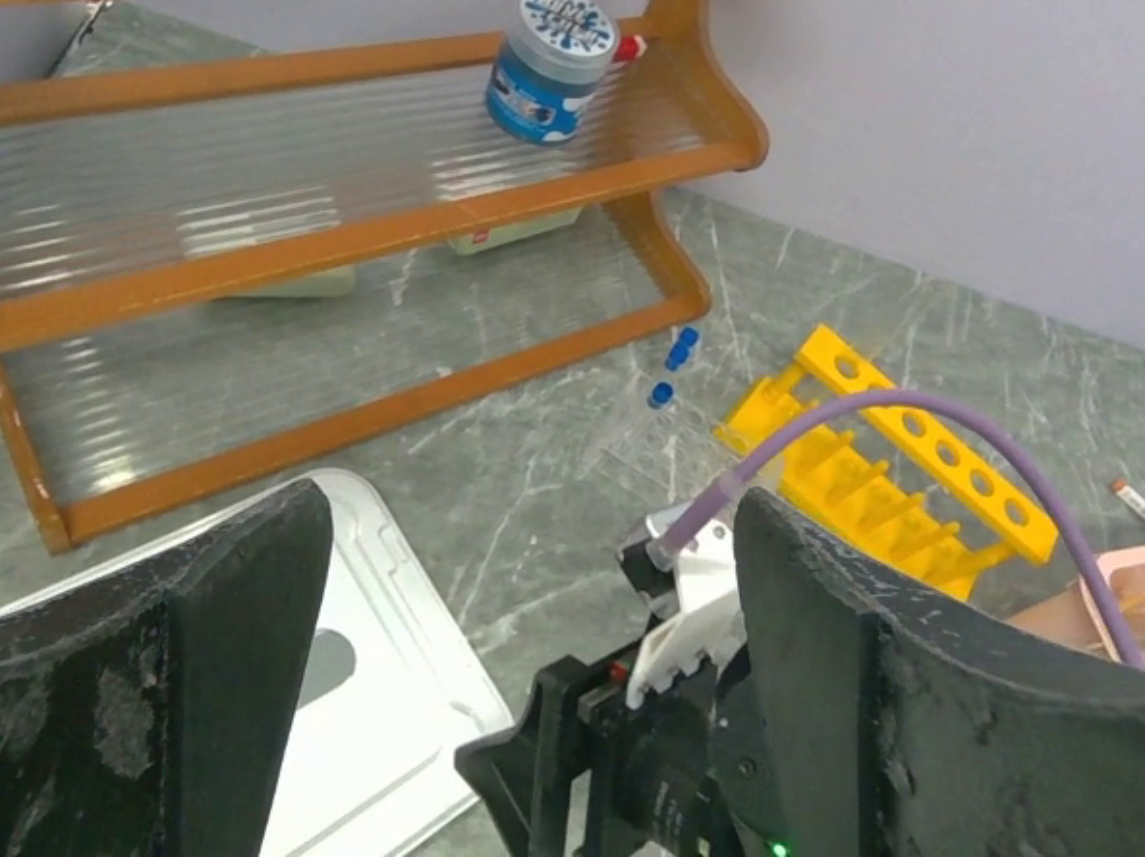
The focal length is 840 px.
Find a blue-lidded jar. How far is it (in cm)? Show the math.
Pixel: (558, 45)
Edge pixels: (502, 44), (595, 87)
Span in the image = sqrt((595 - 502)**2 + (87 - 44)**2) = 102 px
Actual span ~ 5.9 cm
Distance = focal length * actual span / span in the image = 840 * 5.9 / 102 = 48.6 cm
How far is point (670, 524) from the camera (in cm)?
33.6
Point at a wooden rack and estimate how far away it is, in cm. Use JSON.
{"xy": [2, 317], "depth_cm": 35.0}
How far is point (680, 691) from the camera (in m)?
0.34
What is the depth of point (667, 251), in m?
0.69
